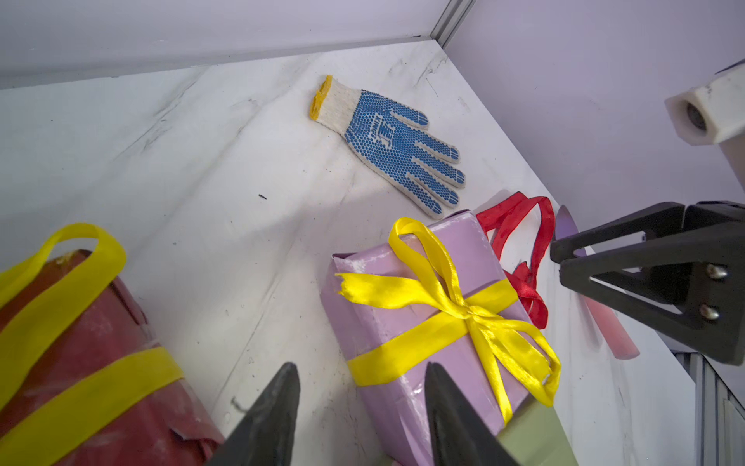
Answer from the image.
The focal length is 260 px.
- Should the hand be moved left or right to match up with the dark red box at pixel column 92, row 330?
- Left
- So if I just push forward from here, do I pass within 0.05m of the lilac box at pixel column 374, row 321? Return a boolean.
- True
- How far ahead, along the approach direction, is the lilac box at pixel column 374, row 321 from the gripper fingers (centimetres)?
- 5.7cm
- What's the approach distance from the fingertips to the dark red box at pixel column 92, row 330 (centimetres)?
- 1.8cm
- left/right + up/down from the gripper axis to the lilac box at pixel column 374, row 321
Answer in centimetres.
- 0.5cm right; 3.1cm down
